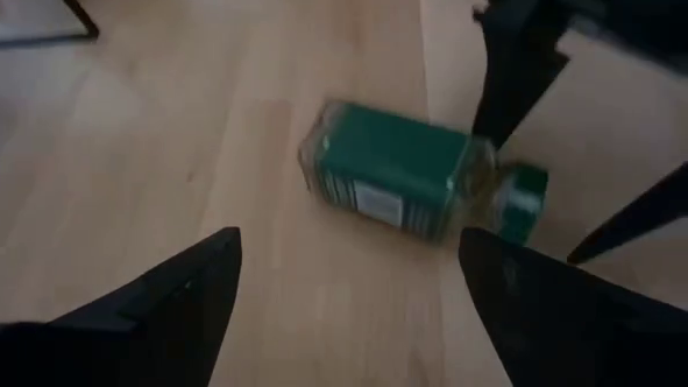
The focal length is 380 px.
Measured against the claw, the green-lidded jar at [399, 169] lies right.
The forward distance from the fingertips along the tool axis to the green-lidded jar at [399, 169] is 0.06 metres.
